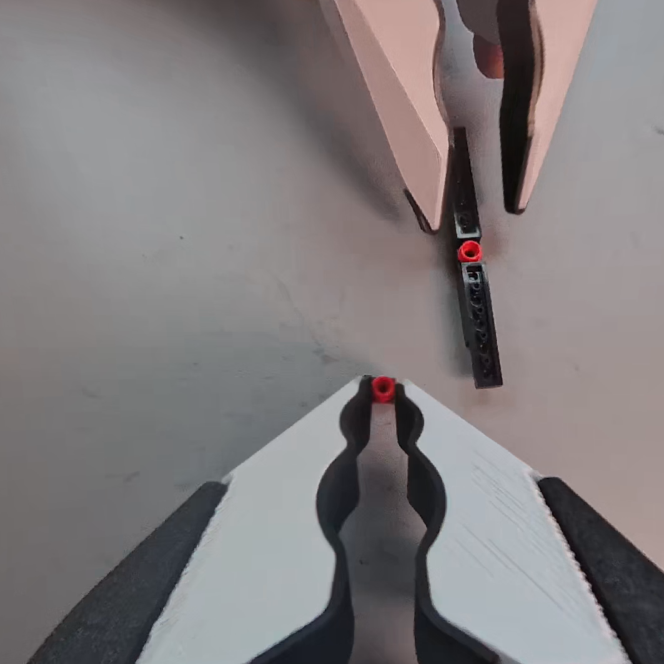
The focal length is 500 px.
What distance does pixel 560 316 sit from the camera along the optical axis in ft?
0.535

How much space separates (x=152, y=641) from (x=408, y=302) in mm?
127

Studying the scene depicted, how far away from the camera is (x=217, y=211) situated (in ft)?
0.607

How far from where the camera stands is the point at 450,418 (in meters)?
0.110

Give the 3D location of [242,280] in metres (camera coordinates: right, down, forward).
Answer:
(-0.028, -0.014, 0.175)

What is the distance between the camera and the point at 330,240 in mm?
179

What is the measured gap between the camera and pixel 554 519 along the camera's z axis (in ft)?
0.258

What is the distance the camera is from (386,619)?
5.24 inches

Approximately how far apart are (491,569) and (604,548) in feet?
0.065

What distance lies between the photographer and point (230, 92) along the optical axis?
201mm

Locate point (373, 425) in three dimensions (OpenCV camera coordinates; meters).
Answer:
(0.014, 0.031, 0.155)

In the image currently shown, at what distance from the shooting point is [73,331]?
17.3 centimetres

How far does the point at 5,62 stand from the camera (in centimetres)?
21.0

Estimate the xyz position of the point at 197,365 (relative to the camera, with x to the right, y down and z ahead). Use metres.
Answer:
(-0.041, 0.013, 0.166)
